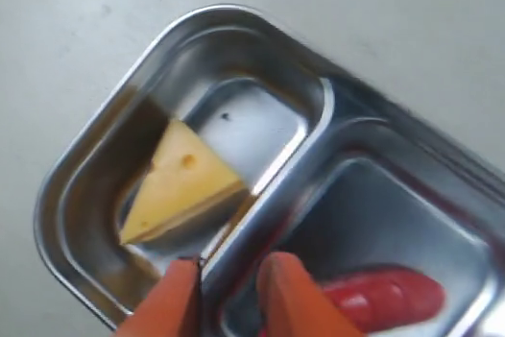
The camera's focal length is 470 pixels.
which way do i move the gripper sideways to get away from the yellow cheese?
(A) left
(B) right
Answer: (B) right
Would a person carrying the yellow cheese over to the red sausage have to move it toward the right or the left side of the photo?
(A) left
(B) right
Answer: (B) right
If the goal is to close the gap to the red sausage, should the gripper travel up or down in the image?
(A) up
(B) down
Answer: (B) down
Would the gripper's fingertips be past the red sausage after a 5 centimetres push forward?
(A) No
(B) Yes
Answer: (A) No
